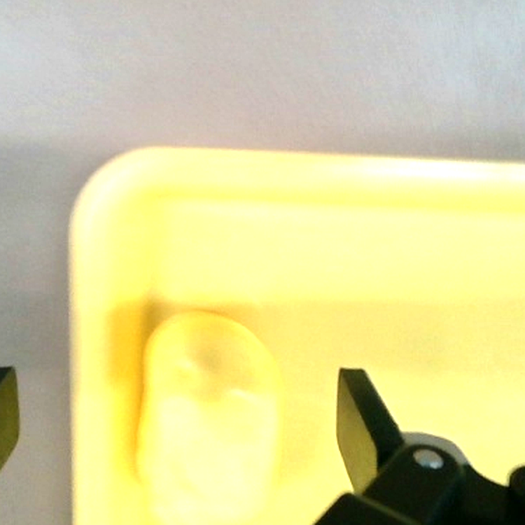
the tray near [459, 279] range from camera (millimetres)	236
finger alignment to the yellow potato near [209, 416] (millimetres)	right 9, then down 29
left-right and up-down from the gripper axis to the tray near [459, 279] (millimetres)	right 118, then up 21
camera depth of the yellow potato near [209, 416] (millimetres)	216
